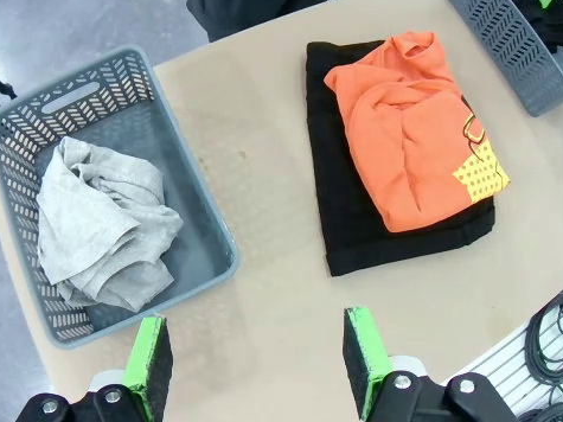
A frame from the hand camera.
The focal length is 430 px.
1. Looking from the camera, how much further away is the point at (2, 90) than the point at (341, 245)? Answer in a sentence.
Subtracting the depth of the point at (341, 245) from that of the point at (2, 90) gives 82 centimetres.
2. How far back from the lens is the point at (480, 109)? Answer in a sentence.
The point at (480, 109) lies at roughly 63 centimetres from the camera.
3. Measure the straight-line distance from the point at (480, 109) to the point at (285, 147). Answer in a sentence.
The direct distance between the point at (480, 109) and the point at (285, 147) works out to 33 centimetres.
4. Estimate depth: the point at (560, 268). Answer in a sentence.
The distance between the lens and the point at (560, 268) is 59 centimetres.
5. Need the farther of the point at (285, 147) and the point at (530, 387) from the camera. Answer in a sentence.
In this photo, of the point at (285, 147) and the point at (530, 387), the more distant one is the point at (530, 387).
